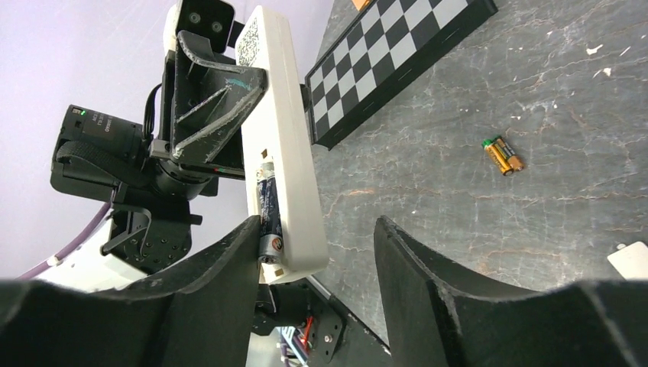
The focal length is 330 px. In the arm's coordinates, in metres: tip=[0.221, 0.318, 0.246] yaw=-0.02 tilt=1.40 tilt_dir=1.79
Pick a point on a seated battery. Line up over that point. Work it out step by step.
Seated battery: at (266, 206)
Spot straight below the gripper: (318, 221)
Gap right in the picture ≈ -0.012 m
Gap up in the picture ≈ 0.007 m
Picture right, in the arm's axes = (cos(yaw), sin(yaw)) = (cos(-0.02), sin(-0.02)) = (1.000, -0.020)
Picture up, in the arm's axes = (-sin(yaw), cos(yaw)) = (0.020, 1.000)
Move = gap right * picture right + gap up * picture up = -0.012 * (1.000, -0.020) + 0.007 * (0.020, 1.000) = (-0.012, 0.007) m
Target = tip + move = (0.221, 0.318) + (-0.012, 0.007) = (0.209, 0.325) m
Length of the move = sqrt((-0.012)^2 + 0.007^2) = 0.014 m
Lined up to begin with (within 0.02 m)? 0.014 < 0.02, so yes
